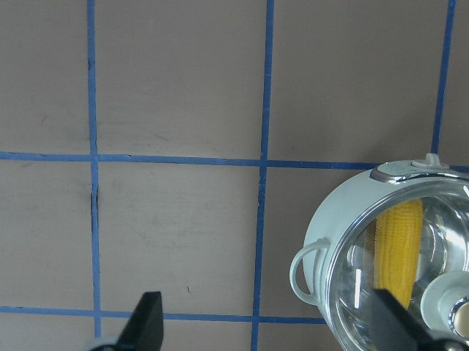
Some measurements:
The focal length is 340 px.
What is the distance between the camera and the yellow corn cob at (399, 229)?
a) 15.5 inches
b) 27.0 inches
a
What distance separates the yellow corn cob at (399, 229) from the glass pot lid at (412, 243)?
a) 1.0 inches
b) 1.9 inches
a
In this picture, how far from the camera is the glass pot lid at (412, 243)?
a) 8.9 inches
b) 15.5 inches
b
